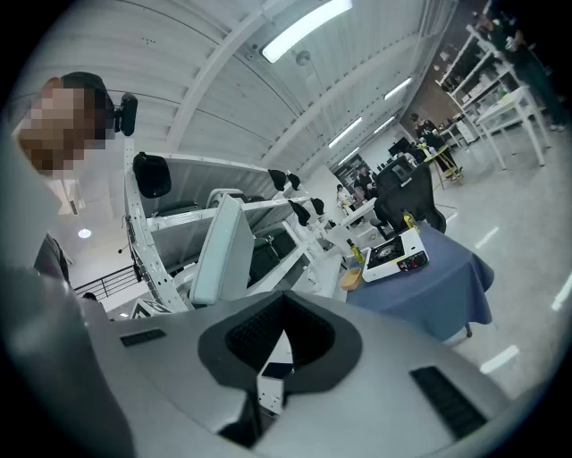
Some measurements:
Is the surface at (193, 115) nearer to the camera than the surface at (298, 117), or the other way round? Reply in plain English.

Comparing the surface at (298, 117) and the surface at (193, 115), the smaller distance from the camera belongs to the surface at (193, 115).

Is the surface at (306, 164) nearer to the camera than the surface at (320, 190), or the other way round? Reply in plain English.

Comparing the surface at (320, 190) and the surface at (306, 164), the smaller distance from the camera belongs to the surface at (306, 164).

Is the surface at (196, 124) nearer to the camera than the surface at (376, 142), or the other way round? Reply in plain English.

Comparing the surface at (376, 142) and the surface at (196, 124), the smaller distance from the camera belongs to the surface at (196, 124).

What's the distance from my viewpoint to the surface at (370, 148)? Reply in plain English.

From the lens, the surface at (370, 148) is about 4.50 metres away.

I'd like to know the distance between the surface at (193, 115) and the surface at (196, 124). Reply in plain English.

The surface at (193, 115) and the surface at (196, 124) are 0.14 metres apart.

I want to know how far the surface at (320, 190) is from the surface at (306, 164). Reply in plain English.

The vector from the surface at (320, 190) to the surface at (306, 164) has a length of 1.22 metres.

